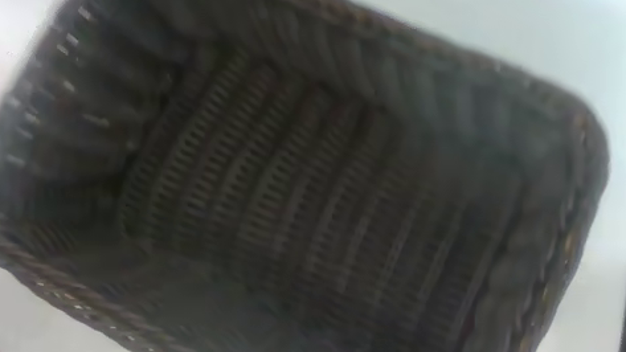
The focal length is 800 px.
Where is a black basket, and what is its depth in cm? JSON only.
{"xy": [294, 200], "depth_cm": 50.9}
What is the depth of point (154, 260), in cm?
49.3
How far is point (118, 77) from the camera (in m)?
0.49
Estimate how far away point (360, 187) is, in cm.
50.5
